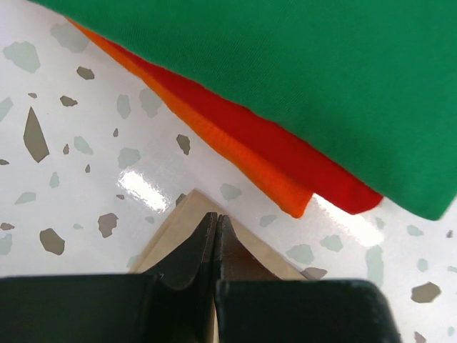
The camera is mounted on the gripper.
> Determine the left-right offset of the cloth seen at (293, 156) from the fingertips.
Right by 1.5 inches.
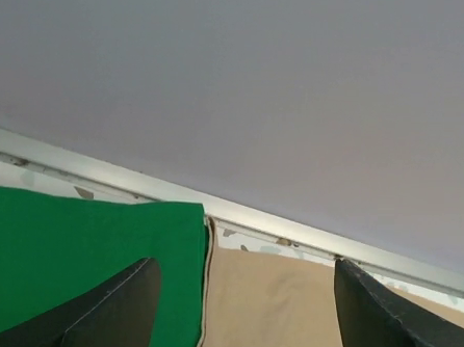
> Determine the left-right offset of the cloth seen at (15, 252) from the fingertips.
Left by 5.8 inches.
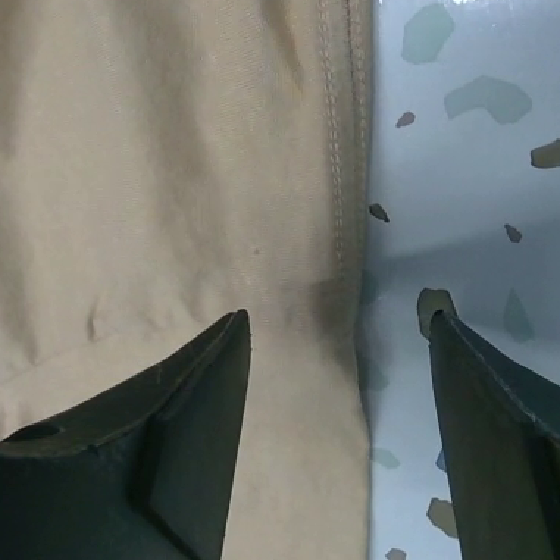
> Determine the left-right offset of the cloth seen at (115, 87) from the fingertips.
Left by 2.5 inches.
